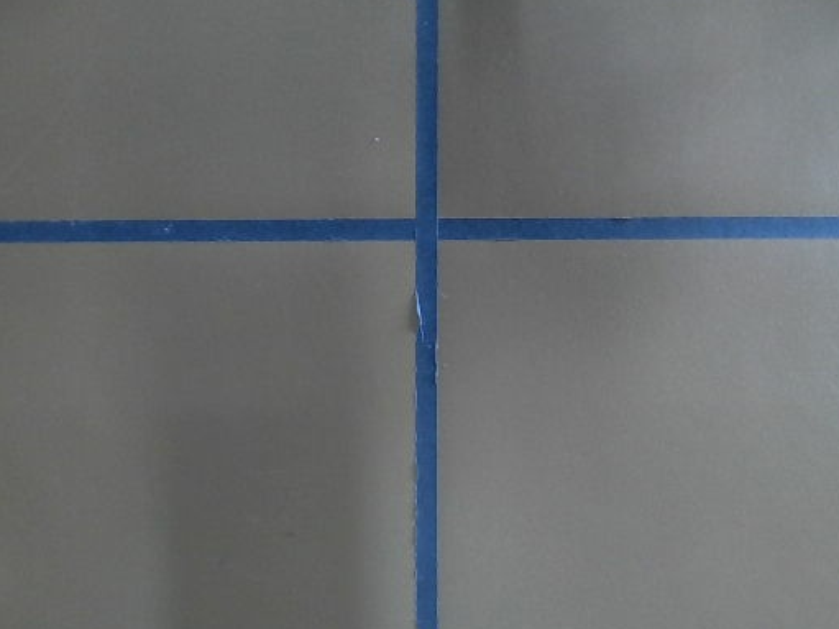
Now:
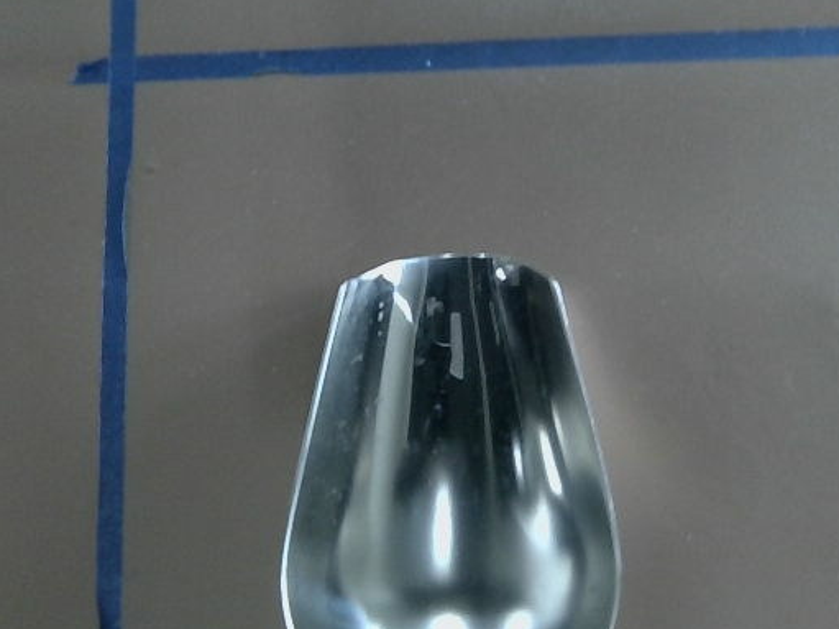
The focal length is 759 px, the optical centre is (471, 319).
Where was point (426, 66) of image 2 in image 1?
out of view
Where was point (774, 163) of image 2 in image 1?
[51, 320]
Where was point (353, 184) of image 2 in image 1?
out of view
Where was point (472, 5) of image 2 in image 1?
out of view
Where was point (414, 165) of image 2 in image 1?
out of view
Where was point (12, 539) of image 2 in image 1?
out of view
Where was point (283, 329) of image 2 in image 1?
out of view
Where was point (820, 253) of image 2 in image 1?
[82, 387]
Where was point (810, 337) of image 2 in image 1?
[74, 449]
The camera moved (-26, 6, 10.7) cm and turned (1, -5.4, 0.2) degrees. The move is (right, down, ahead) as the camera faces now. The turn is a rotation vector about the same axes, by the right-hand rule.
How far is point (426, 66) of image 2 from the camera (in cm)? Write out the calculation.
In image 1: out of view, so can't triangulate
Estimated depth ~ 26.9 cm
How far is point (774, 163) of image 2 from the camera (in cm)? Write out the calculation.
In image 1: (51, 320)
Lens distortion: small
Corrected for the turn = (51, 320) rotated by (-1, 5.4, -0.2) degrees = (140, 334)
Parallax in x = 140 - 774 = -634 px
Pixels from centre = 140 - 471 = -331 px
Depth = (focal length * move right - pixels from centre * move ahead) / parallax = (759 * (-26) - (-331) * 10.7) / (-634) = (-19734 - (-3541.7)) / (-634) = -16192.3 / (-634) = 25.5 cm
